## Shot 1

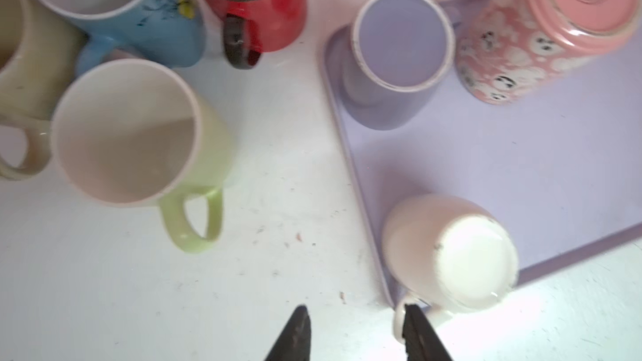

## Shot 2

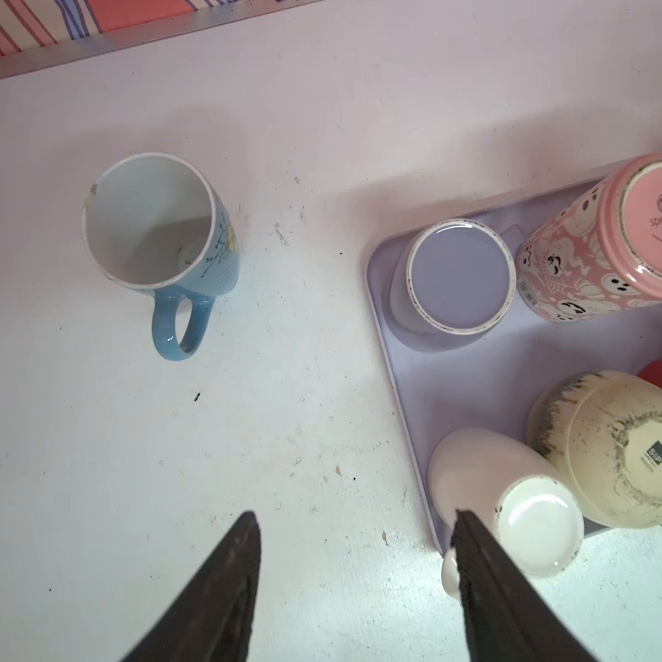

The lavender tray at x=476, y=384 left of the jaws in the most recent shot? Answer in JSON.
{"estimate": false}

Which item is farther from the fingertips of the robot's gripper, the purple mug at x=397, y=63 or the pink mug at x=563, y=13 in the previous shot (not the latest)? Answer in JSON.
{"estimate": "pink mug"}

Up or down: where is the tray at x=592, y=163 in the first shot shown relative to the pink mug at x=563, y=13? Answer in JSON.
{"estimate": "down"}

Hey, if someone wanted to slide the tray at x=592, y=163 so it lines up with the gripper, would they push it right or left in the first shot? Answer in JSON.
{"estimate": "left"}

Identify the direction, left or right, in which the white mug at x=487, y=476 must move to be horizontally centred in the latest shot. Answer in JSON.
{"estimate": "left"}

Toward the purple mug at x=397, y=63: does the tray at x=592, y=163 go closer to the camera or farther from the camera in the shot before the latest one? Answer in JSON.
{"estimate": "closer"}

